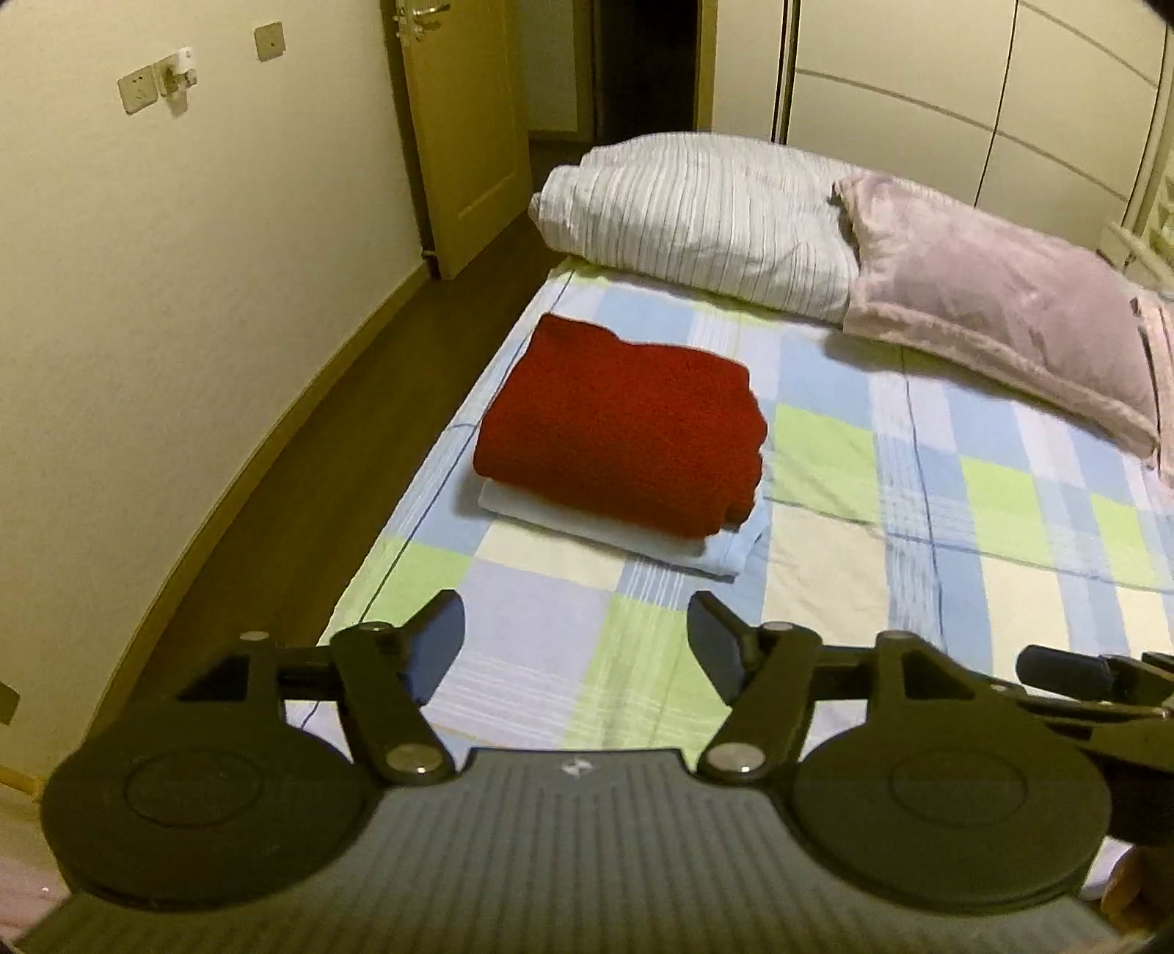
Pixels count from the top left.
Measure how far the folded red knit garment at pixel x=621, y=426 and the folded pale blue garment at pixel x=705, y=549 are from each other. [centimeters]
14.9 centimeters
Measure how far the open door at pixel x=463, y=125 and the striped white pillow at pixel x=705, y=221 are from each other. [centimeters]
139.7 centimeters
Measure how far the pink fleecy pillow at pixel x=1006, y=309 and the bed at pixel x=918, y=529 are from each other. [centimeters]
44.0 centimeters
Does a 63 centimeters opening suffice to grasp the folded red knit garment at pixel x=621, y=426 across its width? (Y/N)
Y
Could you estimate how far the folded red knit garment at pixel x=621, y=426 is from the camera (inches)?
21.5 inches
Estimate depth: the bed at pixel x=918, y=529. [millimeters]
575 millimeters
